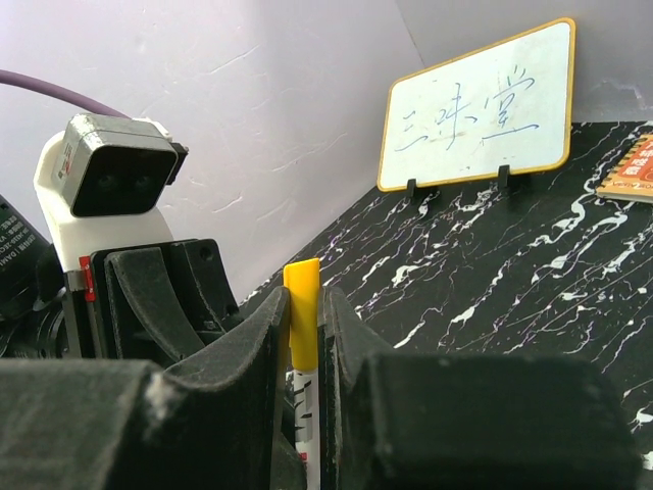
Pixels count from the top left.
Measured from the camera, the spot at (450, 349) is 404 millimetres away.
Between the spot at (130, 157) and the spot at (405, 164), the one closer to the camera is the spot at (130, 157).
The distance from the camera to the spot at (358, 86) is 748 millimetres.
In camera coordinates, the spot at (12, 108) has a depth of 532 millimetres.
